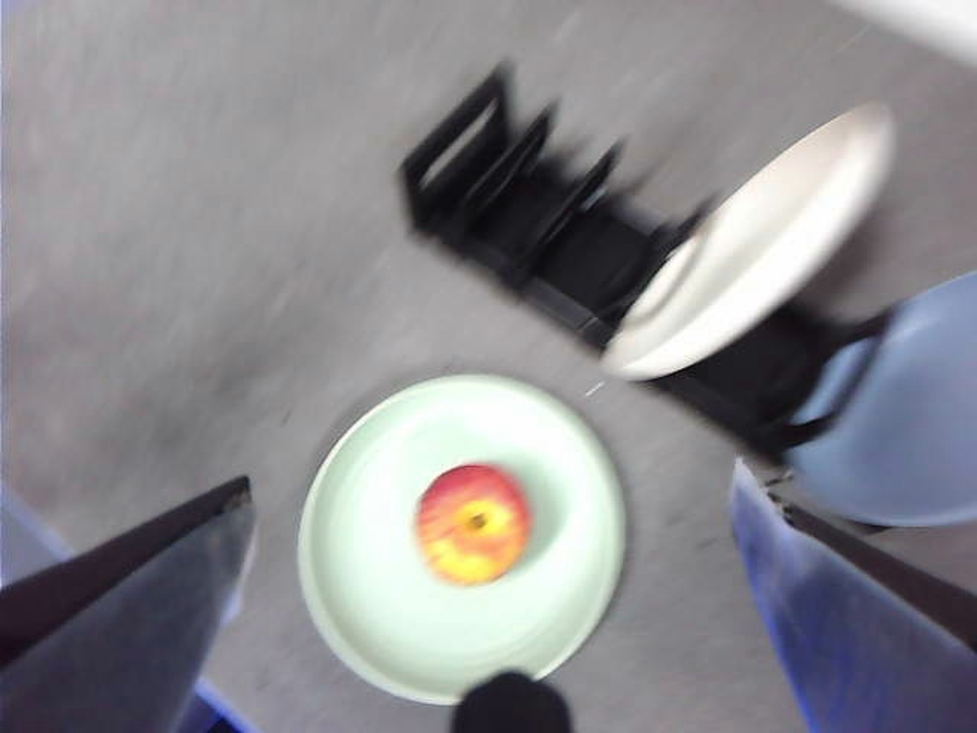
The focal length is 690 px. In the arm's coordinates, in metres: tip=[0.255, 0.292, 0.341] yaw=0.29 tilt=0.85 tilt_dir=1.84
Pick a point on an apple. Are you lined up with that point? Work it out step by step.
Apple: at (475, 524)
Where the gripper would land if lowered vertically: (481, 651)
Error right in the image ≈ -0.004 m
Error up in the image ≈ 0.062 m
Image right, in the arm's axes = (cos(yaw), sin(yaw)) = (cos(0.29), sin(0.29)) = (0.958, 0.286)
Image up, in the arm's axes = (-sin(yaw), cos(yaw)) = (-0.286, 0.958)
Move = error right · image right + error up · image up = -0.004 · (0.958, 0.286) + 0.062 · (-0.286, 0.958) = (-0.022, 0.058) m
New position = tip + move = (0.255, 0.292) + (-0.022, 0.058) = (0.233, 0.350) m
Length of the move = √((-0.022)² + 0.058²) = 0.062 m
Lined up (within 0.02 m)? 0.062 ≥ 0.02, so no
